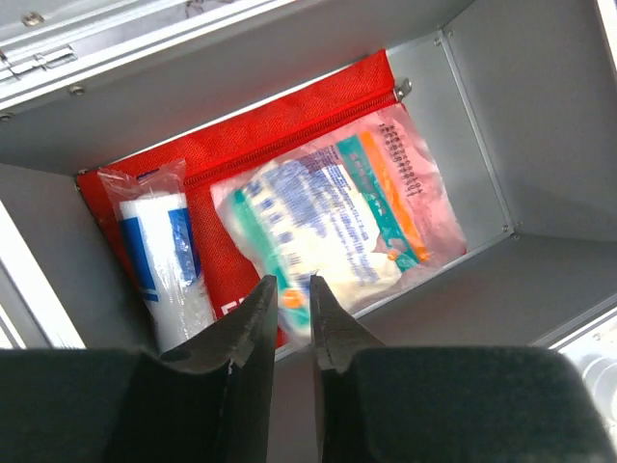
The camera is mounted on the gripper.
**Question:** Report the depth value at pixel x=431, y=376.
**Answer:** ~32 millimetres

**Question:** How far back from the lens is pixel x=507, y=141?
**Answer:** ~237 millimetres

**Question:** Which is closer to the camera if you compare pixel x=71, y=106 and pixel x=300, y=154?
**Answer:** Pixel x=71, y=106

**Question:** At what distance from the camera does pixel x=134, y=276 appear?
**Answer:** ~195 millimetres

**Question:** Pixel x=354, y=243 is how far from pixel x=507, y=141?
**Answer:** ~124 millimetres

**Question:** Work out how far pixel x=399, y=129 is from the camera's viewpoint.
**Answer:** ~208 millimetres

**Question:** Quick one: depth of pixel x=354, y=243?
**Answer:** ~204 millimetres

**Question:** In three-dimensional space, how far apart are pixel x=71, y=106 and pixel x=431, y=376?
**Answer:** ~131 millimetres

